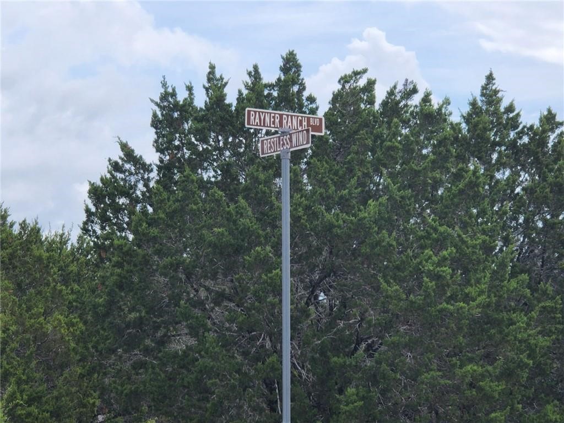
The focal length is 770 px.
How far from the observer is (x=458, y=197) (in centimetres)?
2811

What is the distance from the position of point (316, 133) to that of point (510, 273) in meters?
20.4

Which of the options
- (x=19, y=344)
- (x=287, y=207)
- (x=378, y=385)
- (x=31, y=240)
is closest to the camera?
(x=287, y=207)

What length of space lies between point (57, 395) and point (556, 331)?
20.1 meters

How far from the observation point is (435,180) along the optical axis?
29.4m

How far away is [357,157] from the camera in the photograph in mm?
29172

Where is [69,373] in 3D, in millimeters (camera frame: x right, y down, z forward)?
(-8928, 6821, 32219)

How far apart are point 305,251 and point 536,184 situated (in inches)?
443

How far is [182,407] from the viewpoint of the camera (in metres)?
26.6

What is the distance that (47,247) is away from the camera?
141 ft

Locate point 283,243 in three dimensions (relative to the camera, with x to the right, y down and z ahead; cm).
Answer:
(3, 54, 1277)

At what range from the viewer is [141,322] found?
92.5ft

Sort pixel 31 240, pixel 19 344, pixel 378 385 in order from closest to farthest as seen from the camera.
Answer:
pixel 378 385 < pixel 19 344 < pixel 31 240

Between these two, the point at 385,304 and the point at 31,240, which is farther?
the point at 31,240

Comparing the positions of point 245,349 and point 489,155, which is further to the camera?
point 489,155

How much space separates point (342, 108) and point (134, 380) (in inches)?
527

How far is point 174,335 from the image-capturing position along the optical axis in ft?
93.4

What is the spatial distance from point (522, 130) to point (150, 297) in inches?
702

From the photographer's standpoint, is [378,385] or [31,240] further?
[31,240]

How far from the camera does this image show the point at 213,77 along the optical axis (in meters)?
33.3

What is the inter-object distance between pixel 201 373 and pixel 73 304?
10.4 meters

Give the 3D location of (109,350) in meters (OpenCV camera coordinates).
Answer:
(-6.51, 5.24, 28.98)

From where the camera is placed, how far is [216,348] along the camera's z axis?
24625 millimetres
